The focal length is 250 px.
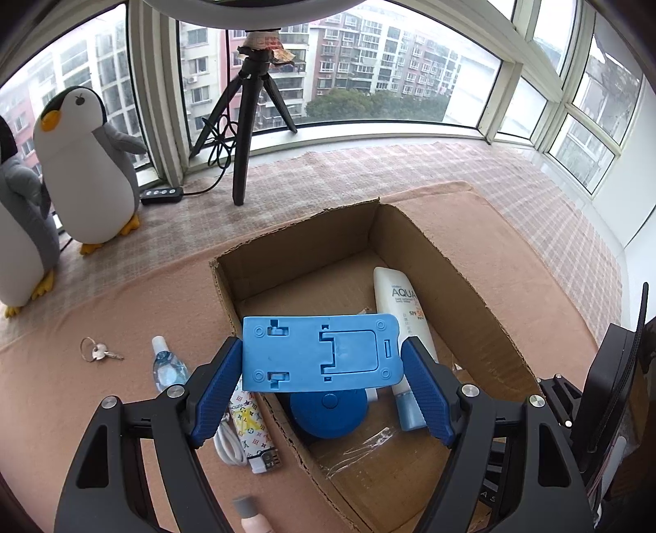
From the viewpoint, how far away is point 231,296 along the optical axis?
0.20 m

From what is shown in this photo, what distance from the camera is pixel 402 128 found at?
48.6 cm

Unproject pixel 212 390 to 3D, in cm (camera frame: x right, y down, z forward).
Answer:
(-3.8, 4.0, 7.4)

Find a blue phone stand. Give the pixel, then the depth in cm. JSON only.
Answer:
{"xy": [320, 355], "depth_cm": 10.8}

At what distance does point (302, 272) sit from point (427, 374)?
16.6cm

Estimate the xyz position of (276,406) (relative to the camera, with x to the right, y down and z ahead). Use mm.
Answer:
(-26, 75, 126)

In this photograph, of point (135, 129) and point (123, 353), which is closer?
point (123, 353)

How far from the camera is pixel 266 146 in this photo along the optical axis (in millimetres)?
366

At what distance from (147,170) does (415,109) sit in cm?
58.0

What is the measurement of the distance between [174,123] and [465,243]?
0.43 m

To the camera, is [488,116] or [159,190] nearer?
[159,190]

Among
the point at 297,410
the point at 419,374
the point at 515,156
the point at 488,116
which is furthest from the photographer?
the point at 515,156

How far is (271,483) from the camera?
0.13m

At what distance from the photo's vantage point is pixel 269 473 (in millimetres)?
138

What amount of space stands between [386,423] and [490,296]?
0.640 ft

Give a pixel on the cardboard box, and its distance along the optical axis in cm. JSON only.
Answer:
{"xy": [459, 279], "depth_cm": 18.4}

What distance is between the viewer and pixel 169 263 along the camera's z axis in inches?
9.11

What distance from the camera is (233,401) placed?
16.0 cm

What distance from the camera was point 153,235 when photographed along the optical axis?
25.7 centimetres
